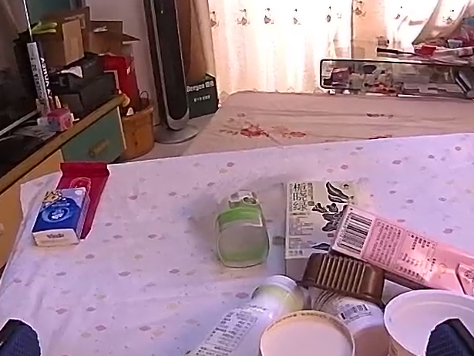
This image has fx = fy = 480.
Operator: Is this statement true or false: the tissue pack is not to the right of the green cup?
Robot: true
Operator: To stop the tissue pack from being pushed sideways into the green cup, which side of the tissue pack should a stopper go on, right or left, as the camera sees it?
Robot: right
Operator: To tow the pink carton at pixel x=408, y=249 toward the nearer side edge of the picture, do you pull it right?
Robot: yes
